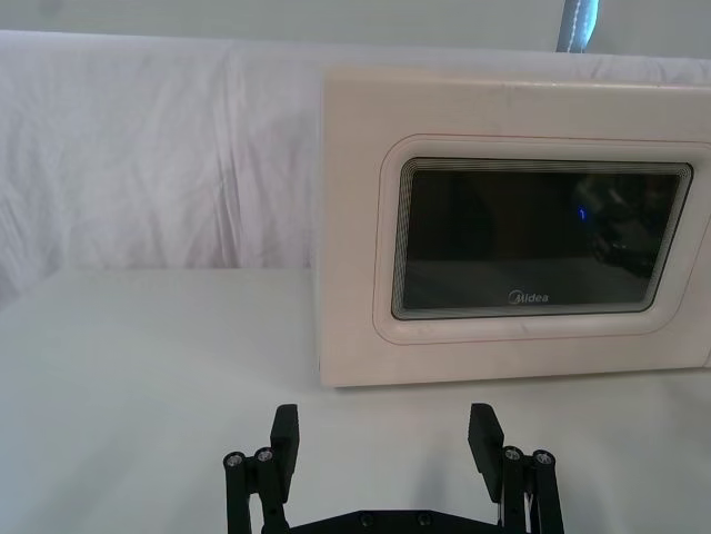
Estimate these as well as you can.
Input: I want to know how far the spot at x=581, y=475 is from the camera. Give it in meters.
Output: 0.30
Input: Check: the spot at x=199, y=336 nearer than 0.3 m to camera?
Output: no
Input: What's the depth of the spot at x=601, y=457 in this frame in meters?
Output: 0.31
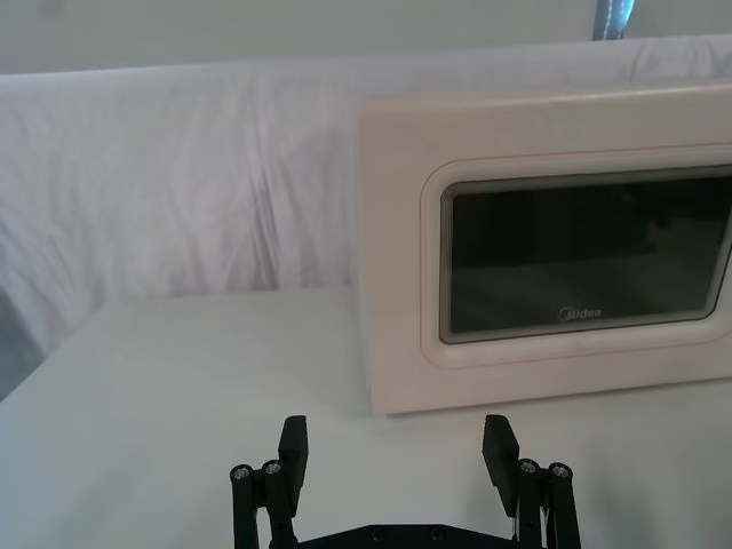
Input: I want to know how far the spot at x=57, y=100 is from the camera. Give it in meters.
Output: 0.60
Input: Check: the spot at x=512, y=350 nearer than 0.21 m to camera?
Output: no
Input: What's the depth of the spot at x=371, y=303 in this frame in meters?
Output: 0.32
